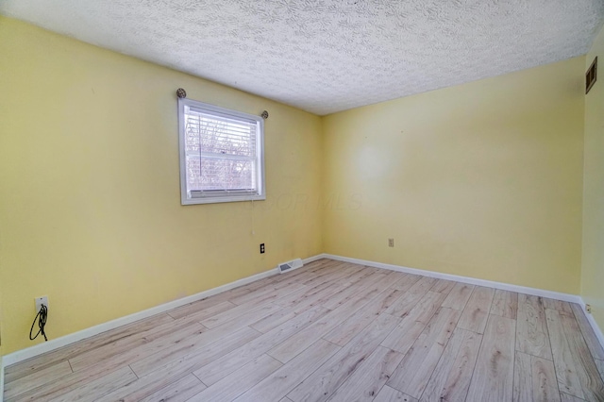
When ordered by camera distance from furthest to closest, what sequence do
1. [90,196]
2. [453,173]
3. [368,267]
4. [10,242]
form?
[368,267], [453,173], [90,196], [10,242]

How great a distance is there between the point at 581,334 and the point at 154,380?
304 cm

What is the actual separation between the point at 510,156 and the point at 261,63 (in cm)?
273

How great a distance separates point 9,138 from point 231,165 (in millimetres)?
1728

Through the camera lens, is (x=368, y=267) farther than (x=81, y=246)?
Yes

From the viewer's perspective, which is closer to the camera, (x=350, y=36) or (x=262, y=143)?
(x=350, y=36)

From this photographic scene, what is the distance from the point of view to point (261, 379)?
61.4 inches

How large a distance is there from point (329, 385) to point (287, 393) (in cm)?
25

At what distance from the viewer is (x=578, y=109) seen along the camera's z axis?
2428mm

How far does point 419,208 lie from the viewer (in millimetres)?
3367

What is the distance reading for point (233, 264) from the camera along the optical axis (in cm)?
305

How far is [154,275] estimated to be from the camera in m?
2.41

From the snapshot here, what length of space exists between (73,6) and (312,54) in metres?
1.66

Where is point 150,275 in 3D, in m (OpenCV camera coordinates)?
(-1.40, 0.68, 2.39)

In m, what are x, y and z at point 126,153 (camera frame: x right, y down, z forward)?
(-1.51, -0.41, 2.24)

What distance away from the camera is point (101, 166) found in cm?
211

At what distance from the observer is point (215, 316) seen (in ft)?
7.73

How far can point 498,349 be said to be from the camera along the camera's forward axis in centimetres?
181

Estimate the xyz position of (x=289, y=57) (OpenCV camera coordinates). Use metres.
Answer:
(-0.11, -1.28, 2.29)

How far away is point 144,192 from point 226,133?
1090mm

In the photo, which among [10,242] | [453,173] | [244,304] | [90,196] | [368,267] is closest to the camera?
[10,242]

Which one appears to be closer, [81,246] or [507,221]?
[81,246]

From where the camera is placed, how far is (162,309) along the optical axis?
2.45 metres
